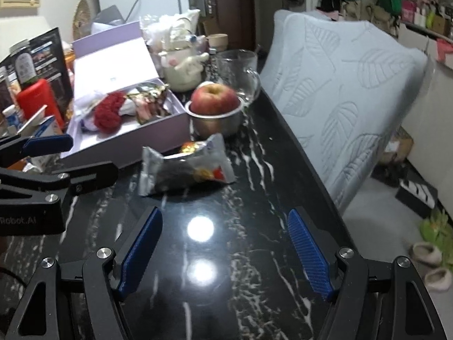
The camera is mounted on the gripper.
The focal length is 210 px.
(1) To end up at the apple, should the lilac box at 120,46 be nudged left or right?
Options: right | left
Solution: right
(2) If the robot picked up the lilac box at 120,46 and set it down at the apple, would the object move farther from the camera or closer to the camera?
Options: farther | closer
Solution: closer
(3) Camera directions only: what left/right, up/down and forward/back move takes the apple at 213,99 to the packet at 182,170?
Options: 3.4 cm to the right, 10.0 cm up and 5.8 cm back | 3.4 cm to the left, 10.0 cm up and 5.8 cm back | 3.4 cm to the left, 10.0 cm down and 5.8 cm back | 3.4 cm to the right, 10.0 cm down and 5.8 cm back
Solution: 3.4 cm to the left, 10.0 cm down and 5.8 cm back
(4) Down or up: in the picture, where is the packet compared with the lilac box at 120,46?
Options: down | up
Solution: down
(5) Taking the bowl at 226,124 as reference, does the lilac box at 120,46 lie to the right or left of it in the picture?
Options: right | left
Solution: left
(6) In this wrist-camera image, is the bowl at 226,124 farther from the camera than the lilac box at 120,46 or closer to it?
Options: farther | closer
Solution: closer
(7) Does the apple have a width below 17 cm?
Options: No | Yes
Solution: Yes
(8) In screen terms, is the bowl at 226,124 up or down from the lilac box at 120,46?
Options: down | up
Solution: down
